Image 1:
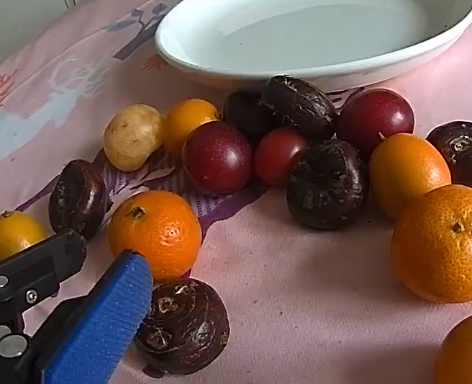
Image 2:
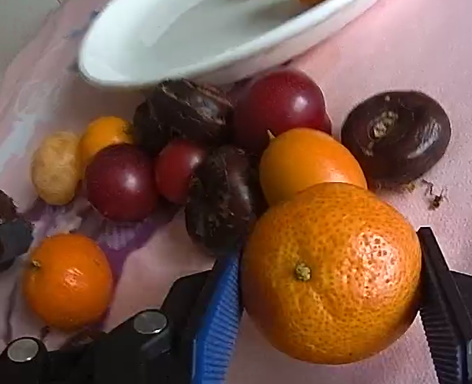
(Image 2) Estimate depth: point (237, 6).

It's roughly 29.8 cm from the lens.

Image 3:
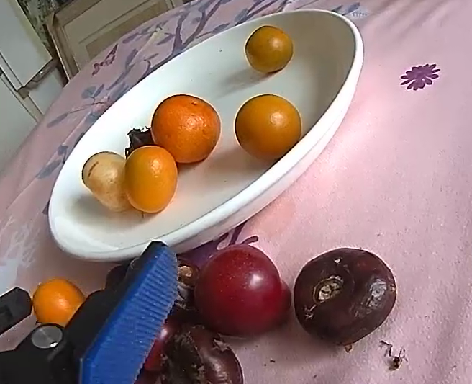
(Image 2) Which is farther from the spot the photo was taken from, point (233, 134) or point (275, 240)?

Point (233, 134), I'd say.

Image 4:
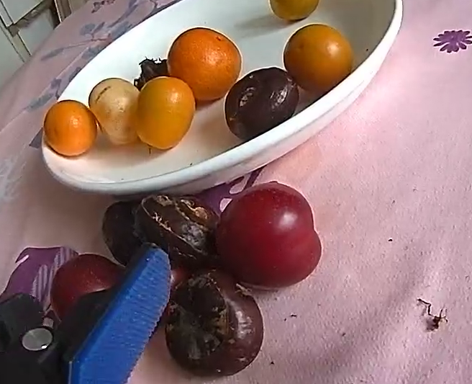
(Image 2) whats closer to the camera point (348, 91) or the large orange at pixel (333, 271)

The large orange at pixel (333, 271) is closest.

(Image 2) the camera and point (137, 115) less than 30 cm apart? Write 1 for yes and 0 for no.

1

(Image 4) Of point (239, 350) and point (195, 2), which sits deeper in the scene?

Point (195, 2), by depth.

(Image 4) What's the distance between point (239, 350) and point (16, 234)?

approx 22.0 cm

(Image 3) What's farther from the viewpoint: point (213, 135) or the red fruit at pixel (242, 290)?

Point (213, 135) is the more distant one.

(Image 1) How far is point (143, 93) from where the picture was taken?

The camera is 35.0 cm from point (143, 93).

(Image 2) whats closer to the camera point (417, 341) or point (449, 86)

Point (417, 341), by the look of it.

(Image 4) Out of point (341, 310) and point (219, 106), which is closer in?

That's point (341, 310).

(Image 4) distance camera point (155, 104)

About 24.0 cm from the camera.

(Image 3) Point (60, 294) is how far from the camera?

About 23.5 cm from the camera.

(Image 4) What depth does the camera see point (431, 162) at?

The depth is 18.4 cm.

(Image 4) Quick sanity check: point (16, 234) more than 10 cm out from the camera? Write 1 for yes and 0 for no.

1

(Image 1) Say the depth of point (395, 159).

It's about 18.0 cm away.

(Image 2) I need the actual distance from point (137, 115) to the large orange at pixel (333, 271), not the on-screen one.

It comes to 16.4 cm.

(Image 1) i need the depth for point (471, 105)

23.6 cm or so.

